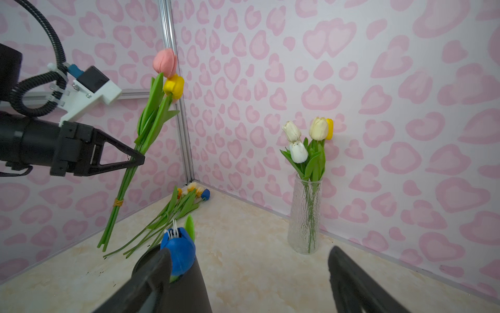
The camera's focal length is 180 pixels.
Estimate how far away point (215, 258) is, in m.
0.463
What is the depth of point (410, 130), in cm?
38.4
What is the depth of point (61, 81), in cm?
23.8
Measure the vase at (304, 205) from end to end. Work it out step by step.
True span: about 19.5 cm
Opposite edges: (302, 253), (306, 180)
Span in pixels = sqrt((306 - 302)^2 + (253 - 180)^2) = 73 px
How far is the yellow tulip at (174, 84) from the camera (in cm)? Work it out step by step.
True span: about 3.5 cm
Opposite edges: (171, 93), (179, 76)
Span in pixels = sqrt((179 - 171)^2 + (93 - 76)^2) = 19 px
Distance from the camera = focal length * true span / span in pixels = 180 * 3.5 / 19 = 33.2 cm
